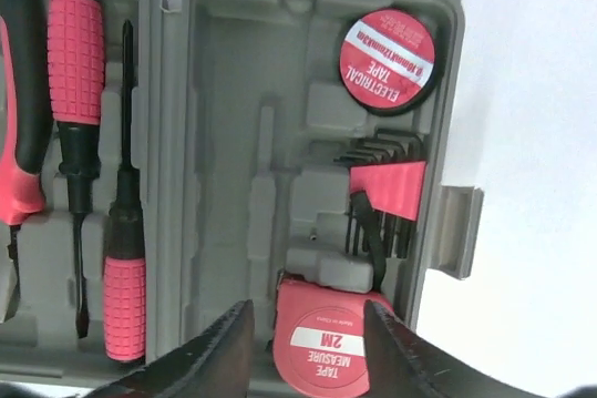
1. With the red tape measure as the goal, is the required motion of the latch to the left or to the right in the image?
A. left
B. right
A
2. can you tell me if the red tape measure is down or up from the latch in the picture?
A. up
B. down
B
